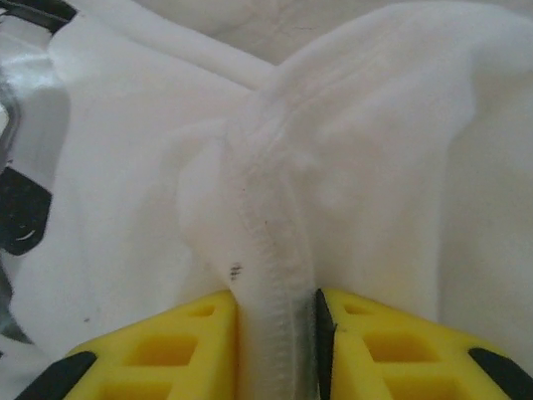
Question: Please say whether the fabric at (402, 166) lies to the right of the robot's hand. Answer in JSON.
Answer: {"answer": true}

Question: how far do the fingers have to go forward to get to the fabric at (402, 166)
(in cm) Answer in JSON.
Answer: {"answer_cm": 2.3}

